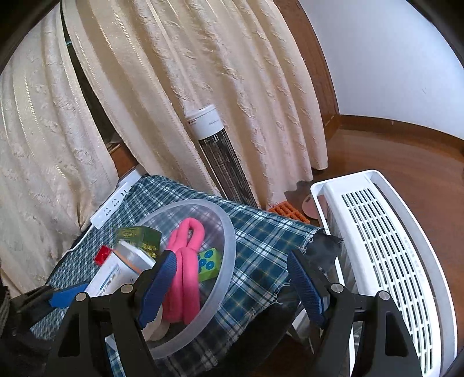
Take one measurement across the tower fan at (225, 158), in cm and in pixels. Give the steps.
True size ≈ 11.3 cm
Endpoints: (210, 166), (236, 154)
Apparent size = √((236 − 210)² + (166 − 154)²) = 29 px
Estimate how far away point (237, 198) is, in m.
0.783
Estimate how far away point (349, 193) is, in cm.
34.2
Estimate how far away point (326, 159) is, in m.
1.256
